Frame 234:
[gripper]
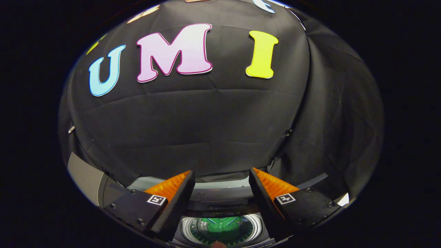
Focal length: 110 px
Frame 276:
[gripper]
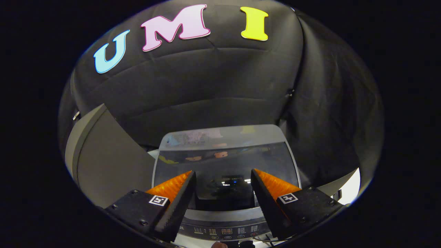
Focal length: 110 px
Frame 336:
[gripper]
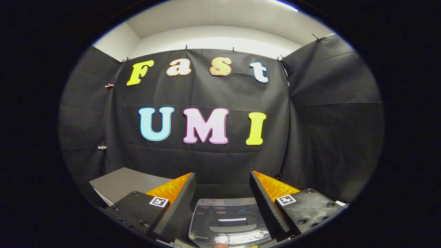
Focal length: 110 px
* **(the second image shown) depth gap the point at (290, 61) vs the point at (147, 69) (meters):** 0.07
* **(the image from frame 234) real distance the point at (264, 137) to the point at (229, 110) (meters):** 0.33
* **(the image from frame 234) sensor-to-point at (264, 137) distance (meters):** 0.71
